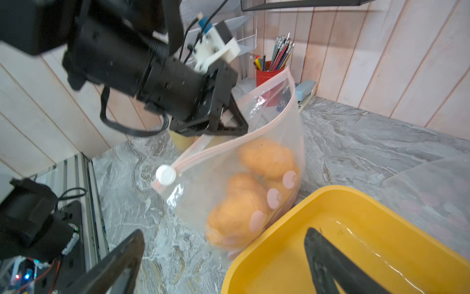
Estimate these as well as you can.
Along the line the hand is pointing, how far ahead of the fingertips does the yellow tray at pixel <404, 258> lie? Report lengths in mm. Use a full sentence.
Counting only the direction the gripper points, the yellow tray at pixel <404, 258> is ahead of the jaw tips by 75 mm.

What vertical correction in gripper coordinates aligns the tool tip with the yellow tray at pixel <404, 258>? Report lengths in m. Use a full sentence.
The up/down move of the end effector in its own frame that lines it up with the yellow tray at pixel <404, 258> is 0.140 m down.

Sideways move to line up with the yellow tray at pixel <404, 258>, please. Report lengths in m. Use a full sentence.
The lateral shift required before the jaws line up with the yellow tray at pixel <404, 258> is 0.241 m to the right.

